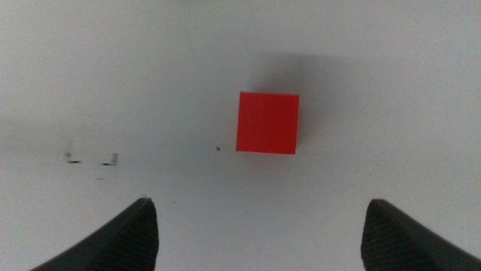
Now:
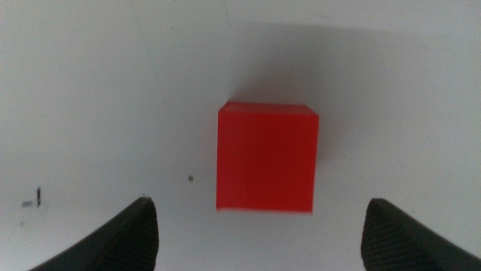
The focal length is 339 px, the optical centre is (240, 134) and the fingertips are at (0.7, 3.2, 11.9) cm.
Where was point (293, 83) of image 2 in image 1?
[287, 86]
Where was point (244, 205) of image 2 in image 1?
[254, 150]
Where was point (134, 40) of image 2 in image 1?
[188, 56]
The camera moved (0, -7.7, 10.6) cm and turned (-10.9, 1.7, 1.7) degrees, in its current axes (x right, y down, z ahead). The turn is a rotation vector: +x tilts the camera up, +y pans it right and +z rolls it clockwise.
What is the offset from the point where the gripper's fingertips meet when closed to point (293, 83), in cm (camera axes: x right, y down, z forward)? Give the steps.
Match in image 1: (287, 86)
Lens distortion: small
Without the rotation = (287, 86) rotated by (10.9, -1.7, -1.7) degrees = (276, 17)
Disparity in y = 17 - 83 = -66 px
Pixels from centre = 17 - 134 = -117 px
Depth = (focal length * move down - pixels from centre * move ahead) / disparity = (339 * (-7.7) - (-117) * 10.6) / (-66) = (-2610.3 - (-1240.2)) / (-66) = -1370.1 / (-66) = 20.8 cm
Right of the camera = (x - centre x) * depth / focal length = (293 - 240) * 20.8 / 339 = 3.3 cm
Down from the camera = (y - centre y) * depth / focal length = (83 - 134) * 20.8 / 339 = -3.1 cm
Offset = (right, down, depth) - fingertips = (3.3, -3.1, 20.8) - (0.7, 3.2, 11.9) = (2.6, -6.3, 8.9) cm
Between the fingers? no
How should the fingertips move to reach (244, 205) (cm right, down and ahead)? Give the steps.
Match in image 1: (254, 150)
Lens distortion: small
Without the rotation = (254, 150) rotated by (10.9, -1.7, -1.7) degrees = (243, 85)
Disparity in y = 85 - 205 = -120 px
Pixels from centre = 85 - 134 = -49 px
Depth = (focal length * move down - pixels from centre * move ahead) / disparity = (339 * (-7.7) - (-49) * 10.6) / (-120) = (-2610.3 - (-519.4)) / (-120) = -2090.9 / (-120) = 17.4 cm
Right of the camera = (x - centre x) * depth / focal length = (244 - 240) * 17.4 / 339 = 0.2 cm
Down from the camera = (y - centre y) * depth / focal length = (205 - 134) * 17.4 / 339 = 3.6 cm
Offset = (right, down, depth) - fingertips = (0.2, 3.6, 17.4) - (0.7, 3.2, 11.9) = (-0.5, 0.4, 5.5) cm
Between the fingers? no
